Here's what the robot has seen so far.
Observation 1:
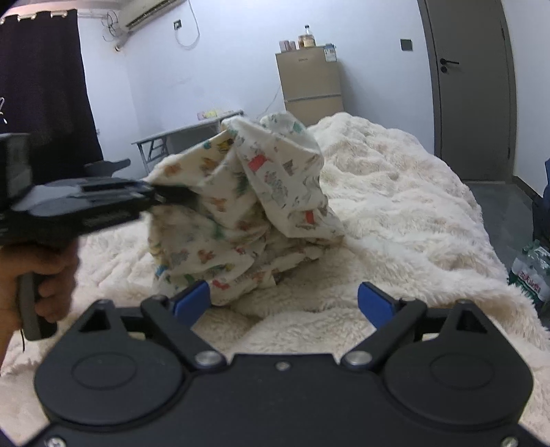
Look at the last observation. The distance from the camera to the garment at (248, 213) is 0.2 m.
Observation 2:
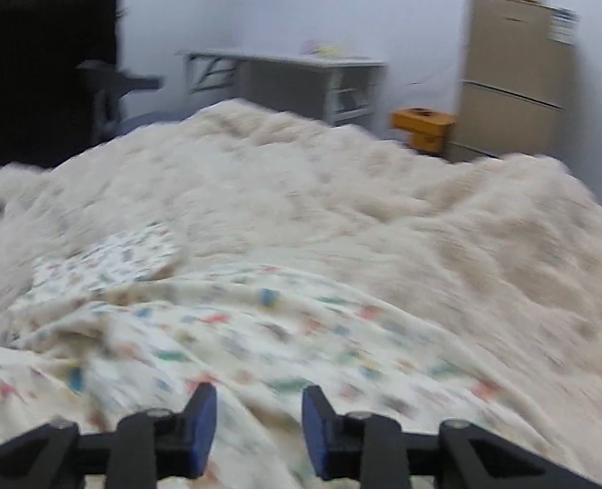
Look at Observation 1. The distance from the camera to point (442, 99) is 1.6 m.
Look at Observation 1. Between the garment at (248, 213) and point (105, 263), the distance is 0.6 m.
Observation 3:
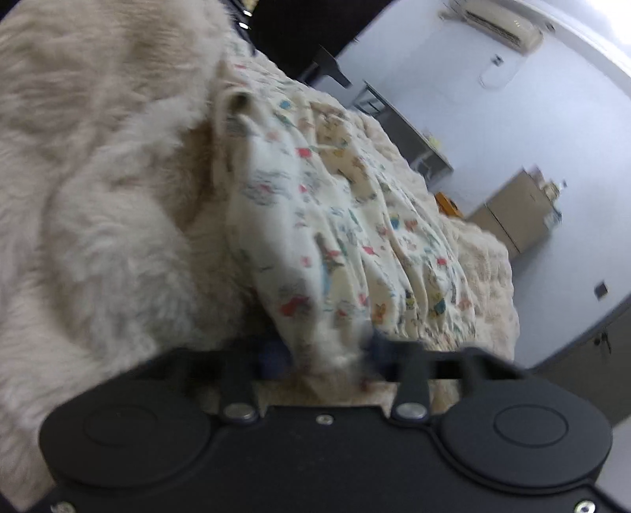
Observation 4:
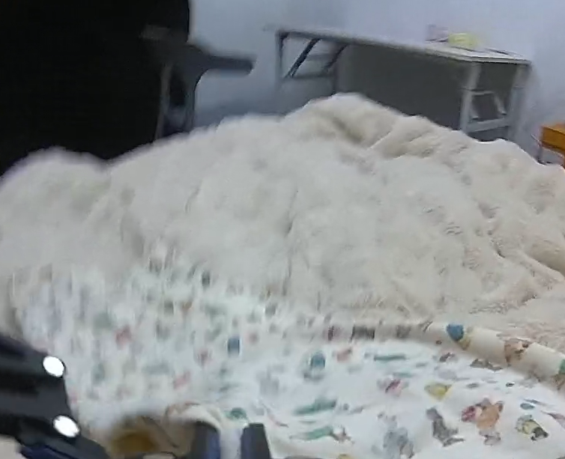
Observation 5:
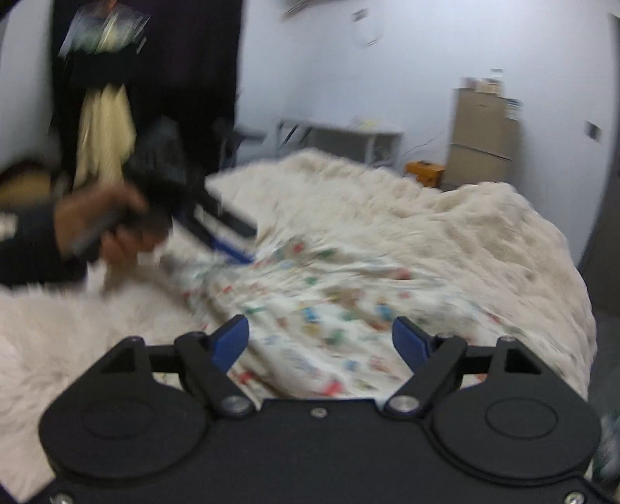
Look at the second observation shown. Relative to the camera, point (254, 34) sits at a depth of 2.4 m.
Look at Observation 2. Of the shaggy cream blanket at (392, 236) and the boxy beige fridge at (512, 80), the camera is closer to the shaggy cream blanket.
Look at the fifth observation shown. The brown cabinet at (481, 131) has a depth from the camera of 1.3 m.
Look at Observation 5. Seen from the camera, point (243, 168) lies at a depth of 1.2 m.
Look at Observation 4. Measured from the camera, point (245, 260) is 0.7 m away.
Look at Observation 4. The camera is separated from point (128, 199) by 0.8 m.
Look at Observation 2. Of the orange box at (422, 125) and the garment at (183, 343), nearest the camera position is the garment.
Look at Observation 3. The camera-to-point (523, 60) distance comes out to 1.6 m.
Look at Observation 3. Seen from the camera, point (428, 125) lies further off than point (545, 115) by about 0.7 m.
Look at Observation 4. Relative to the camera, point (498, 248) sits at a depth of 0.7 m.
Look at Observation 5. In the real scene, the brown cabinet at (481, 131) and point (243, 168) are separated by 1.2 m, point to point.
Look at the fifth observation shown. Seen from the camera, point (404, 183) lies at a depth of 1.2 m.
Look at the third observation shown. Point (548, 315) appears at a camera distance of 1.5 m.
